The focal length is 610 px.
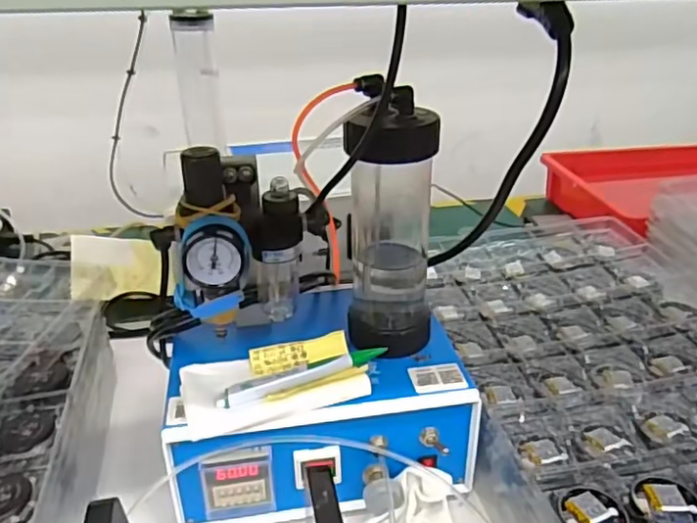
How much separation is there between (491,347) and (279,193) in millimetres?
272

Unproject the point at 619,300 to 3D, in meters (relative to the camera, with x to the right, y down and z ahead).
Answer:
(0.288, 0.041, 0.650)

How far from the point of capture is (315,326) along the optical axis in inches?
23.12

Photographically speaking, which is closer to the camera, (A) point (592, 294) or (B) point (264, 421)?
(B) point (264, 421)

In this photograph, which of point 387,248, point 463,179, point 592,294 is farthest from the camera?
point 463,179

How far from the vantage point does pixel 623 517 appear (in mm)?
404

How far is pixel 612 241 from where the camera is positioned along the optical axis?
0.760 metres

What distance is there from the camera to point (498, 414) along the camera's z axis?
1.653ft

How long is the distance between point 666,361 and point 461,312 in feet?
0.641

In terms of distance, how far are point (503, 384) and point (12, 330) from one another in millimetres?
472

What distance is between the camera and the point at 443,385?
46.1 cm

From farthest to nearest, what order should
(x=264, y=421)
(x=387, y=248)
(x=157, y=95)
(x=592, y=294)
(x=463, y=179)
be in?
1. (x=463, y=179)
2. (x=157, y=95)
3. (x=592, y=294)
4. (x=387, y=248)
5. (x=264, y=421)

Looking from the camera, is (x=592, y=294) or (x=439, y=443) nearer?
(x=439, y=443)

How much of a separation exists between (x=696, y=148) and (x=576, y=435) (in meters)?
0.852

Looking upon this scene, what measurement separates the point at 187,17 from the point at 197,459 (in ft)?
1.648

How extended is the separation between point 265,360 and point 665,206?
587 mm

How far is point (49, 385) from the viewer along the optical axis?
0.544 meters

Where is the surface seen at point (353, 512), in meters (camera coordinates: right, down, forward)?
(0.004, 0.186, 0.453)

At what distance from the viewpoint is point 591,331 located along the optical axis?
618 mm

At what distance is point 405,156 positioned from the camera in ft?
1.341

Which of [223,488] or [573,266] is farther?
[573,266]

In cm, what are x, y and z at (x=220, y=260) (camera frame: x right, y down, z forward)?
(-8.7, -0.1, 41.4)

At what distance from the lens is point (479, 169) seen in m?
2.208
